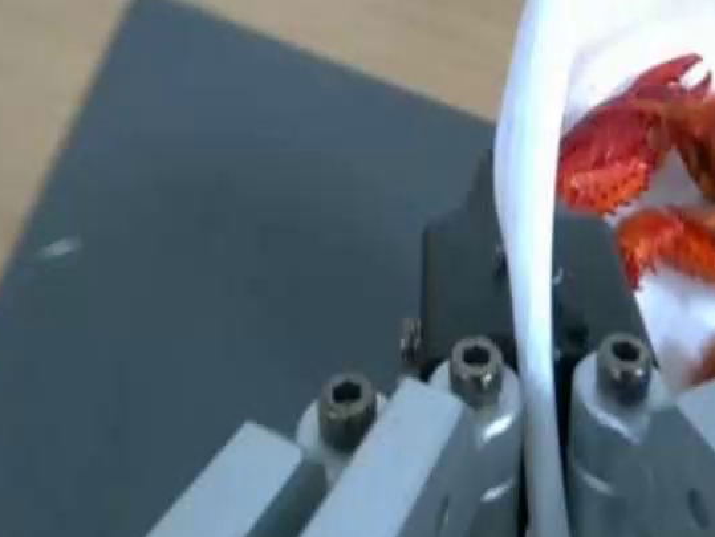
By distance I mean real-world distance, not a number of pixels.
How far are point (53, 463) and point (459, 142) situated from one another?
0.289 metres

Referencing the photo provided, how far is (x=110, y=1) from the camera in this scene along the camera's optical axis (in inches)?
18.09

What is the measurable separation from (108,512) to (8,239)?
0.432 ft

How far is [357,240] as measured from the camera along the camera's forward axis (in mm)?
420

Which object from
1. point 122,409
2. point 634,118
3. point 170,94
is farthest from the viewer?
point 170,94

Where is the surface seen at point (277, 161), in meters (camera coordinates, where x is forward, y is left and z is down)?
(0.432, 0.051, -0.054)

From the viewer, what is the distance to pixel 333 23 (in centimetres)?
49.0

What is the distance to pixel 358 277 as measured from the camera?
1.344 feet

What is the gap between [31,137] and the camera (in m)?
0.410

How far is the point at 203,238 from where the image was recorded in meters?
0.402

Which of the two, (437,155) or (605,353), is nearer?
(605,353)

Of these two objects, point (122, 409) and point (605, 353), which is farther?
point (122, 409)

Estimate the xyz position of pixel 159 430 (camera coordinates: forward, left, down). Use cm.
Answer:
(35.6, 10.1, 6.2)

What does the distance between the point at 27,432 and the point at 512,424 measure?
31.2 centimetres

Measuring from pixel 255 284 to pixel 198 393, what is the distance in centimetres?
5.8

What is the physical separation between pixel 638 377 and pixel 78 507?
1.012 ft

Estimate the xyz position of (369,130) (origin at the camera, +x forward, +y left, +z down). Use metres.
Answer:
(0.456, -0.009, -0.074)

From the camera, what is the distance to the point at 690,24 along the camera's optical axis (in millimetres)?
197

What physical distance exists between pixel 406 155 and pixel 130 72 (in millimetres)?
186

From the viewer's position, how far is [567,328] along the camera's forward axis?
0.358ft

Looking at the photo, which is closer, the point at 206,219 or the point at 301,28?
the point at 206,219

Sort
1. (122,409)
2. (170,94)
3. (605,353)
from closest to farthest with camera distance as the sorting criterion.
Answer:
1. (605,353)
2. (122,409)
3. (170,94)

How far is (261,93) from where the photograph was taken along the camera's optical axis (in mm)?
451
